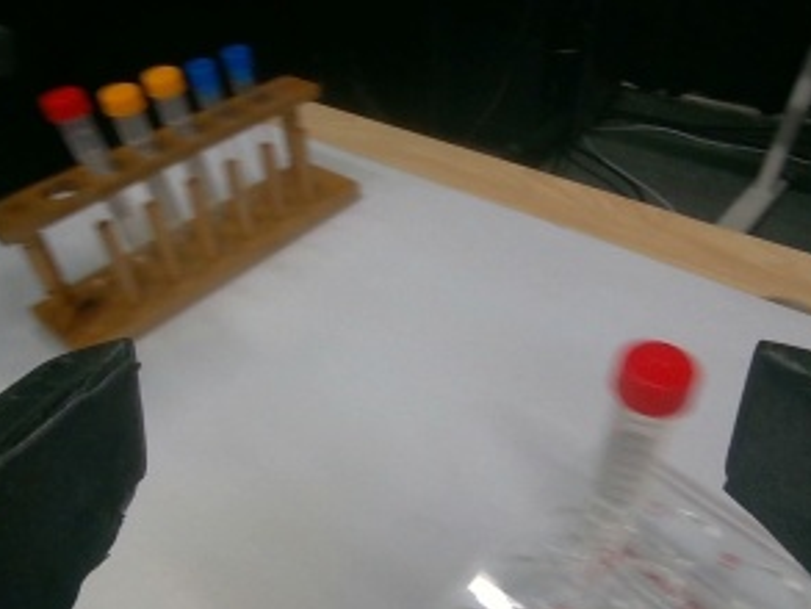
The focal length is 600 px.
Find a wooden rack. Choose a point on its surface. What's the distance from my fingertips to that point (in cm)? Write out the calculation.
Where the fingertips would meet: at (420, 363), depth ≈ 11.2 cm
Wooden rack: at (159, 275), depth ≈ 39.3 cm
Forward = object depth − fingertip depth = 39.3 − 11.2 = 28.1 cm
Right of the fingertips ≈ -14.8 cm
Down from the fingertips ≈ -4.1 cm
Straight-line distance = √(forward² + right² + down²) = √(28.1² + (-14.8)² + (-4.1)²) = 32.0 cm
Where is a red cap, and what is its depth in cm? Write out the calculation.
Location: (657, 375)
Edges: (643, 414), (666, 343)
Size in the image = √((666 − 643)² + (414 − 343)²) = 75 px
Physical size ≈ 2.1 cm
Distance from the camera = focal length × physical size ÷ size in the image = 600 × 2.1 ÷ 75 = 16.8 cm
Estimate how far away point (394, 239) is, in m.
0.43
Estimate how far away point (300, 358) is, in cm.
35.1
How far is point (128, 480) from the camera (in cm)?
8.3
